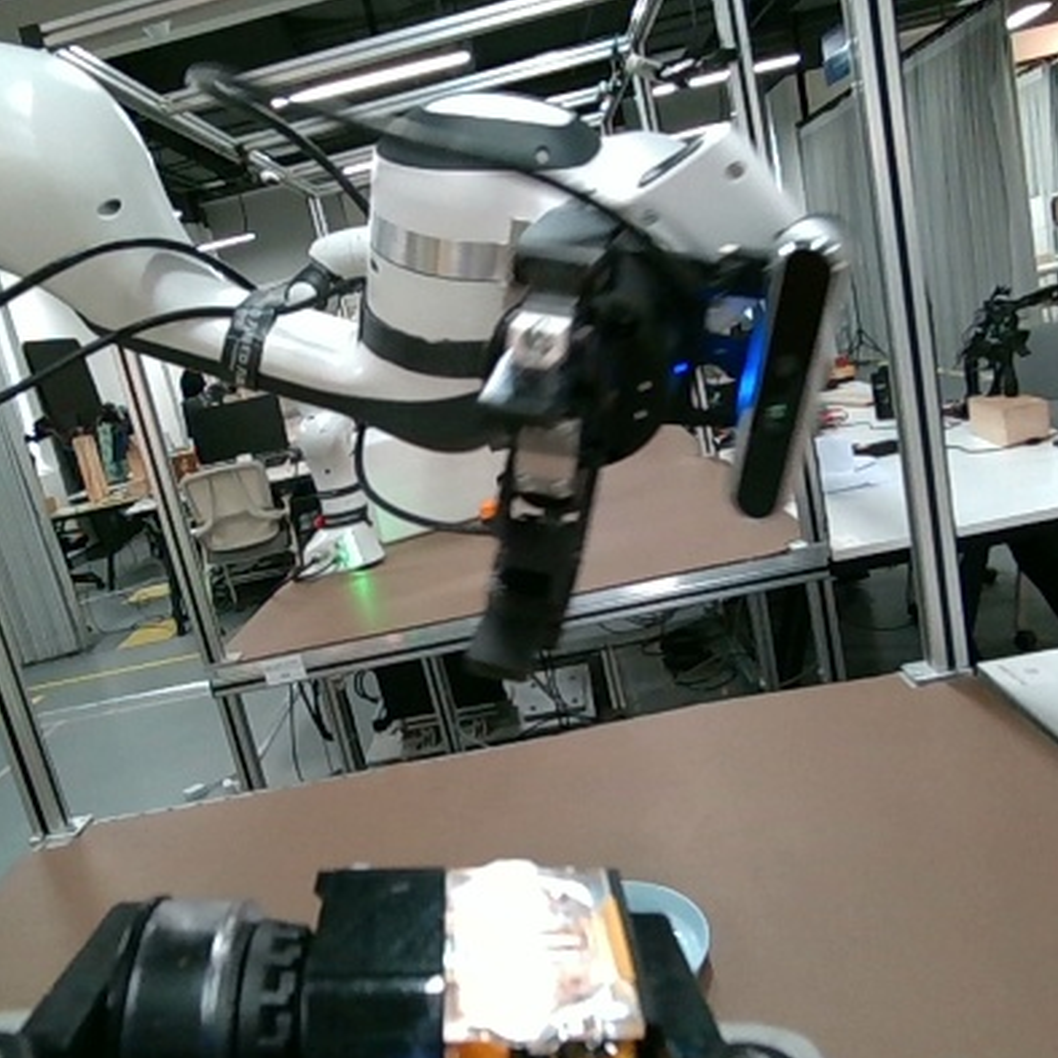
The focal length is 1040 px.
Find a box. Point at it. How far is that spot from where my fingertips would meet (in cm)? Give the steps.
Where the fingertips would meet: at (400, 957), depth ≈ 16.4 cm
Box: at (1008, 420), depth ≈ 241.8 cm
Forward = object depth − fingertip depth = 241.8 − 16.4 = 225.4 cm
Right of the fingertips ≈ 127.4 cm
Down from the fingertips ≈ -43.1 cm
Straight-line distance = √(forward² + right² + down²) = √(225.4² + 127.4² + (-43.1)²) = 262.5 cm
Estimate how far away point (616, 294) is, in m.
0.339
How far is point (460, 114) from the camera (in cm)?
37.1
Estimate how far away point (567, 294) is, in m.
0.340
